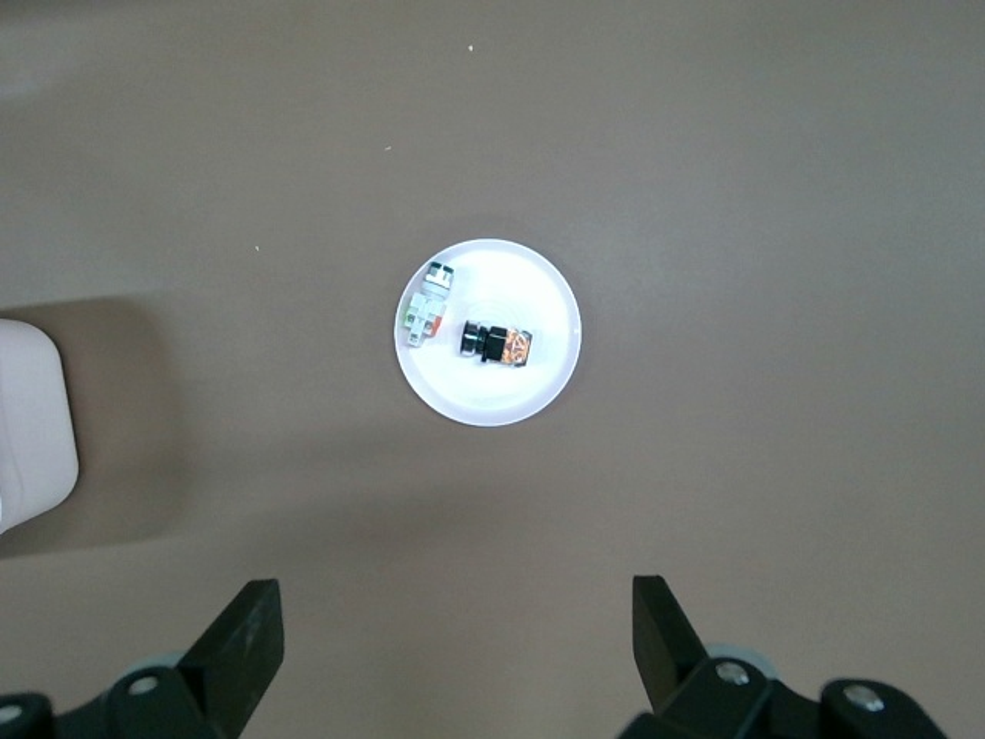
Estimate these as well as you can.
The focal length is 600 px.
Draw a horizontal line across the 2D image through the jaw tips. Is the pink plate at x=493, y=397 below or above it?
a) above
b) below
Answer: a) above
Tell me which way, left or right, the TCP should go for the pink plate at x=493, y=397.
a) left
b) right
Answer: b) right
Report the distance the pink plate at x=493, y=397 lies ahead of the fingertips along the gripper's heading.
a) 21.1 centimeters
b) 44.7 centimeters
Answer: b) 44.7 centimeters
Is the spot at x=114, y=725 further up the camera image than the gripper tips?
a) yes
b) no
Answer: b) no
